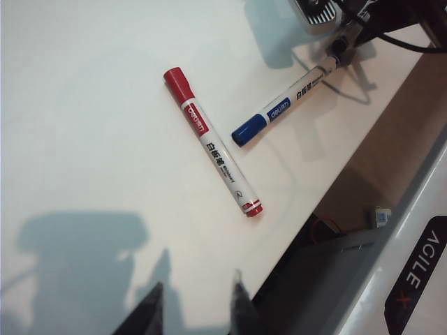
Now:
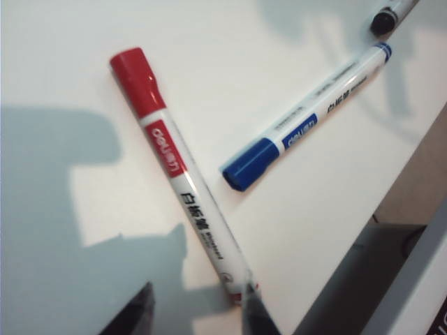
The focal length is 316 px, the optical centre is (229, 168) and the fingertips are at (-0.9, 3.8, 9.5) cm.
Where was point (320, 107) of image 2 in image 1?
[291, 94]
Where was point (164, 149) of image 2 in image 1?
[195, 119]
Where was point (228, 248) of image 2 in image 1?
[237, 175]
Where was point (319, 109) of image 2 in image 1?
[290, 94]
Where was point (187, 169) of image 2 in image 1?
[209, 129]
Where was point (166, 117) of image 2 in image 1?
[195, 102]
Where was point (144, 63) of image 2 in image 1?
[181, 75]
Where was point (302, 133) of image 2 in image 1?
[281, 110]
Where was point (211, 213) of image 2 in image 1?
[225, 155]
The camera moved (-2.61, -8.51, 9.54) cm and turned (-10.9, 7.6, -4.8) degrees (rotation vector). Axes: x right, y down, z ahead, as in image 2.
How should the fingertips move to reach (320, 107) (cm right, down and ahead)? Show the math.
In image 1: (291, 94)
Lens distortion: small
Corrected for the turn = (291, 94) rotated by (10.9, -7.6, 4.8) degrees = (260, 33)
Disparity in y = 33 − 107 = -74 px
Pixels from centre = 33 − 168 = -135 px
Depth = (focal length × move down − pixels from centre × move ahead) ÷ disparity = (316 × (-8.51) − (-135) × 9.54) ÷ (-74) = (-2689.16 − (-1287.9)) ÷ (-74) = -1401.26 ÷ (-74) = 18.9 cm
Right of the camera = (x − centre x) × depth ÷ focal length = (320 − 229) × 18.9 ÷ 316 = 5.4 cm
Down from the camera = (y − centre y) × depth ÷ focal length = (107 − 168) × 18.9 ÷ 316 = -3.6 cm
Offset = (right, down, depth) − fingertips = (5.4, -3.6, 18.9) − (-0.9, 3.8, 9.5) = (6.3, -7.4, 9.4) cm
Between the fingers? no
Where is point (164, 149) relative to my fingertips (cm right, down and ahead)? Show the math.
In image 1: (195, 119)
Lens distortion: small
Corrected for the turn = (195, 119) rotated by (10.9, -7.6, 4.8) degrees = (156, 48)
Disparity in y = 48 − 149 = -101 px
Pixels from centre = 48 − 168 = -120 px
Depth = (focal length × move down − pixels from centre × move ahead) ÷ disparity = (316 × (-8.51) − (-120) × 9.54) ÷ (-101) = (-2689.16 − (-1144.8)) ÷ (-101) = -1544.36 ÷ (-101) = 15.3 cm
Right of the camera = (x − centre x) × depth ÷ focal length = (164 − 229) × 15.3 ÷ 316 = -3.1 cm
Down from the camera = (y − centre y) × depth ÷ focal length = (149 − 168) × 15.3 ÷ 316 = -0.9 cm
Offset = (right, down, depth) − fingertips = (-3.1, -0.9, 15.3) − (-0.9, 3.8, 9.5) = (-2.2, -4.7, 5.8) cm
Between the fingers? no
